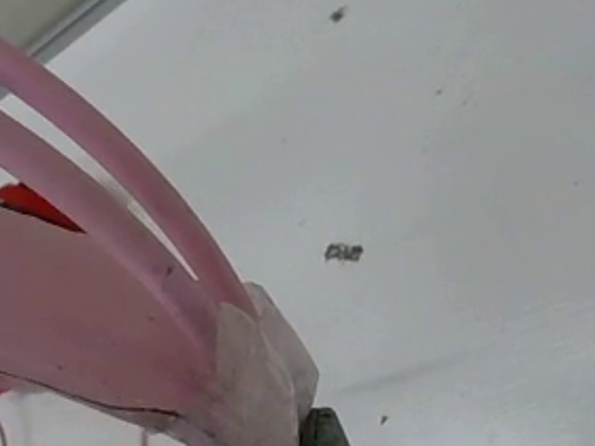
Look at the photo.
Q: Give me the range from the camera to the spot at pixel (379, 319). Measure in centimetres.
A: 49.2cm
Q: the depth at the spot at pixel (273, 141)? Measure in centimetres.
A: 59.0cm
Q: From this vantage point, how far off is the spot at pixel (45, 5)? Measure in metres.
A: 0.818m
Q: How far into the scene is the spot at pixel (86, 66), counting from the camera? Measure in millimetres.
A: 766mm
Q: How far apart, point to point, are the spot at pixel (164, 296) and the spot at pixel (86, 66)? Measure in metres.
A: 0.697m
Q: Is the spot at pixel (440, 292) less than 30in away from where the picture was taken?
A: Yes
